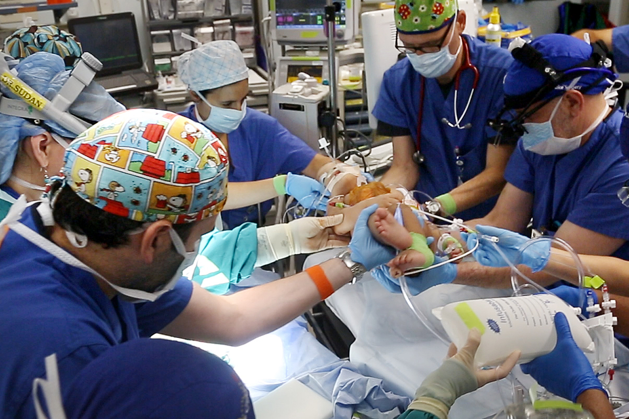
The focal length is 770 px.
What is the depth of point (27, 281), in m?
0.95
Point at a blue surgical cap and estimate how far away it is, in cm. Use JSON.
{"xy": [9, 130], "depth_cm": 127.6}
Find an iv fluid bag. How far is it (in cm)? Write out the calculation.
Pixel: (512, 325)
Opposite edges: (440, 322), (587, 331)
Size in the image = √((587 - 440)² + (331 - 322)²) = 147 px
Physical size ≈ 21.8 cm
Distance = focal length · physical size / size in the image = 770 · 21.8 / 147 = 114.2 cm
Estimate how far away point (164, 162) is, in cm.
95.4
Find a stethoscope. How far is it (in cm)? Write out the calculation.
Pixel: (456, 90)
Opposite edges: (416, 162), (469, 44)
Size in the image = √((469 - 416)² + (162 - 44)²) = 129 px
Physical size ≈ 34.0 cm
Distance = focal length · physical size / size in the image = 770 · 34.0 / 129 = 202.9 cm
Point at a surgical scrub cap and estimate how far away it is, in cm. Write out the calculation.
Pixel: (149, 167)
Opposite edges: (66, 156), (227, 174)
Size in the image = √((227 - 66)² + (174 - 156)²) = 162 px
Physical size ≈ 20.2 cm
Distance = focal length · physical size / size in the image = 770 · 20.2 / 162 = 96.0 cm
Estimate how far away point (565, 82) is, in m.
1.46
